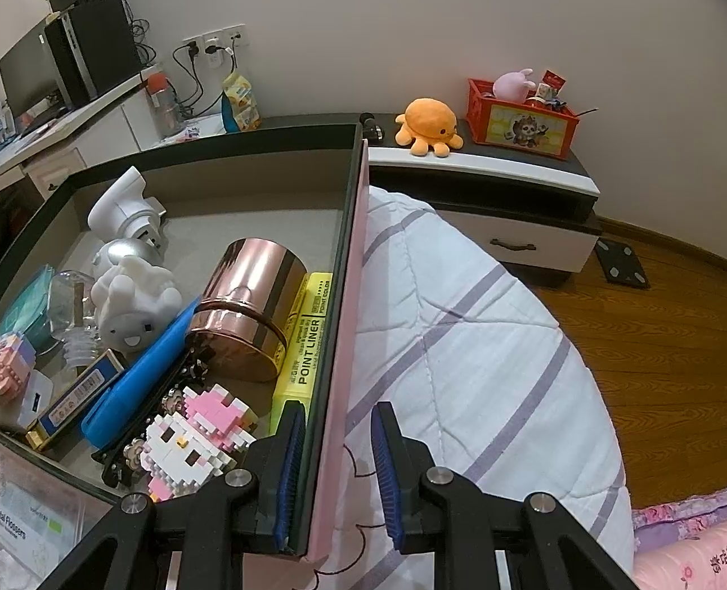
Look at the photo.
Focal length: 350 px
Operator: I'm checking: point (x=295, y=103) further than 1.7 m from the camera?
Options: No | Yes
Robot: No
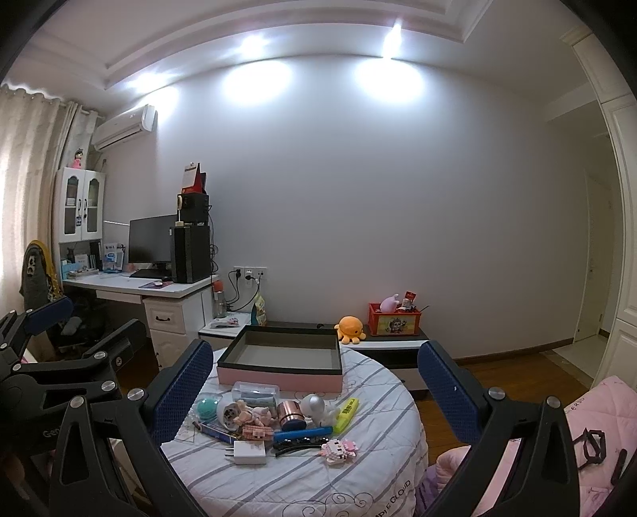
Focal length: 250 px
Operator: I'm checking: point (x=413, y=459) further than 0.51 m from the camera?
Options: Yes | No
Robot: No
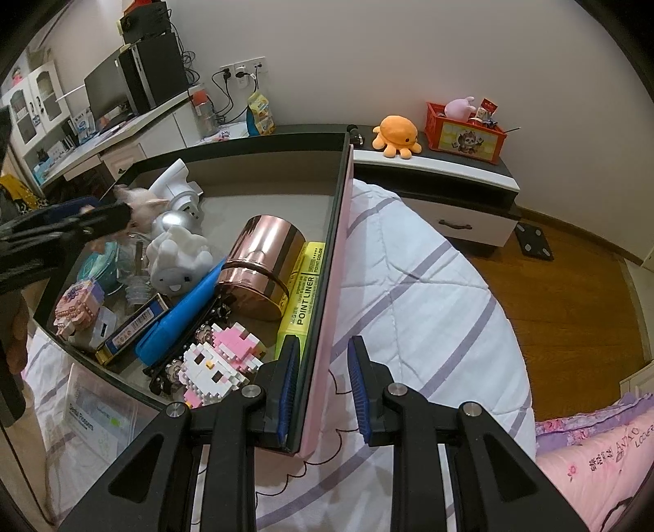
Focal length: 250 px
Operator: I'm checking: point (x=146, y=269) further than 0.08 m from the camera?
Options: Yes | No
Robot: Yes
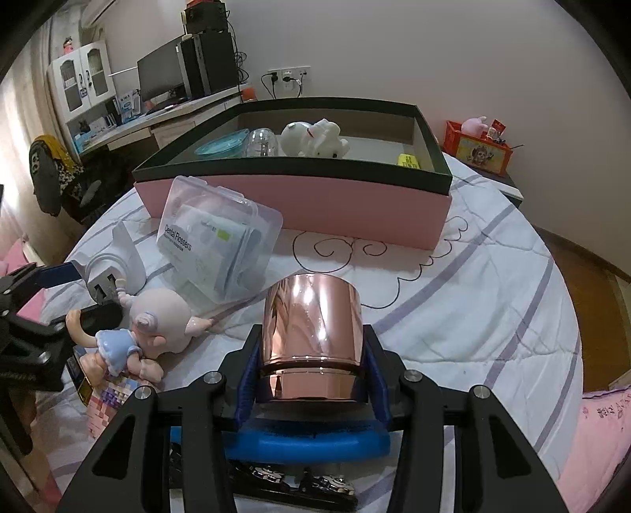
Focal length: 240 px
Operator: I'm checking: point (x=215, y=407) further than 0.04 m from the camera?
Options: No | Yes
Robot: Yes
